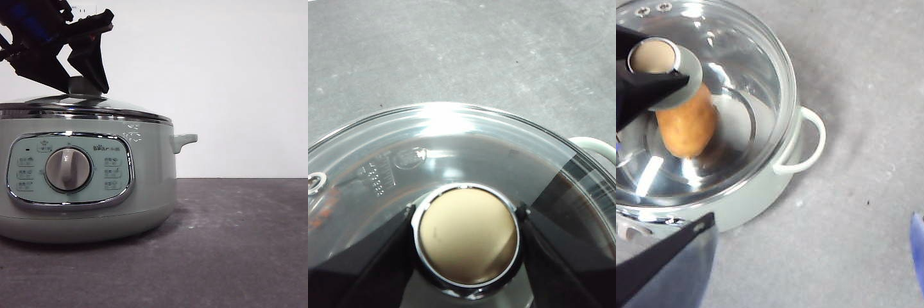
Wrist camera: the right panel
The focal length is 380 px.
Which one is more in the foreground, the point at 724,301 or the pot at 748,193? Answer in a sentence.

When the point at 724,301 and the pot at 748,193 are compared by distance to the camera, the closer is the pot at 748,193.

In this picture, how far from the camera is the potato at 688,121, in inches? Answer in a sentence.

The depth of the potato at 688,121 is 16.2in.

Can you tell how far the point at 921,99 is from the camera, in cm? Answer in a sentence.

The camera is separated from the point at 921,99 by 50.9cm.

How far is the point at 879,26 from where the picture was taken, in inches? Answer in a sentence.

From where the picture was taken, the point at 879,26 is about 21.9in away.

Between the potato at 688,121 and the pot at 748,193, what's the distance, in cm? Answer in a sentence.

Between the potato at 688,121 and the pot at 748,193, the distance is 10.3cm.

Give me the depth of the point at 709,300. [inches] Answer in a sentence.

From where the picture was taken, the point at 709,300 is about 17.7in away.

